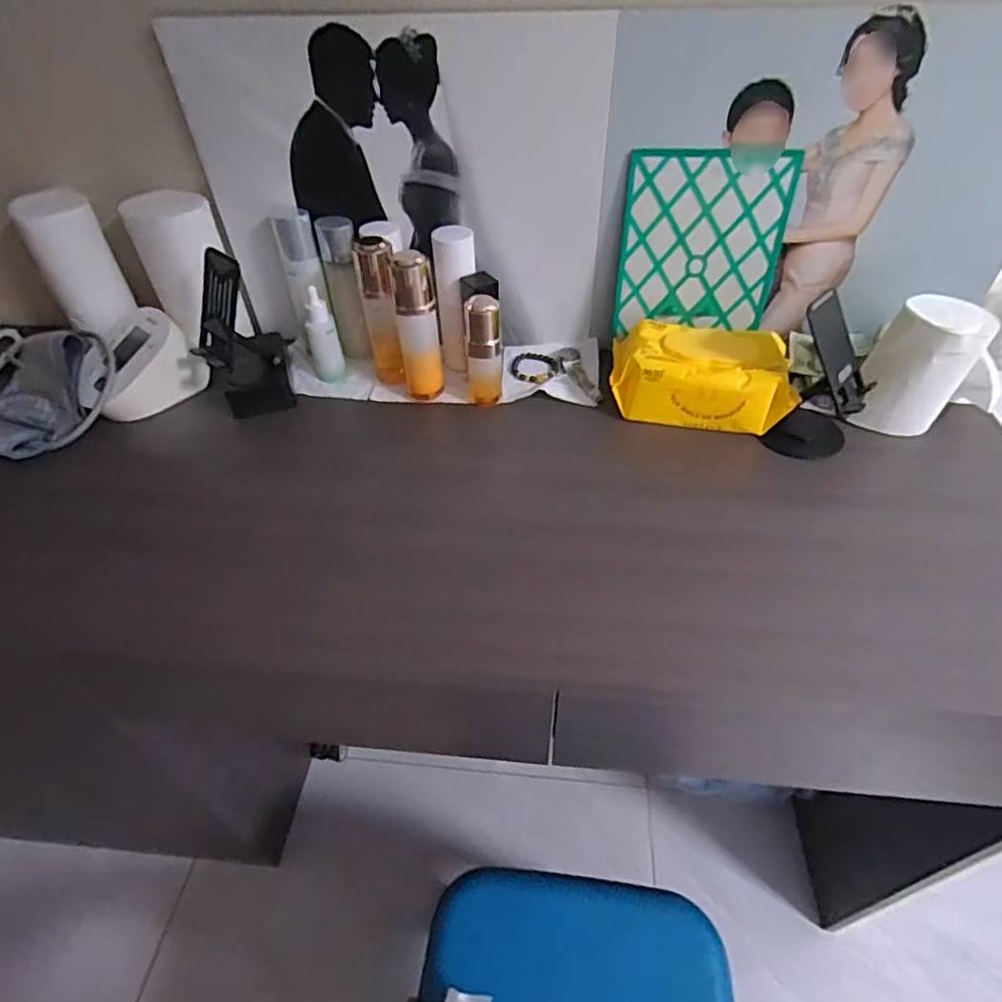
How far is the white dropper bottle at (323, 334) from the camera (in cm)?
69.7
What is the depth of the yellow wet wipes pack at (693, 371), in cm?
65.1
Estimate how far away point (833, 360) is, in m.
0.555
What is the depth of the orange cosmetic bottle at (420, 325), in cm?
64.0
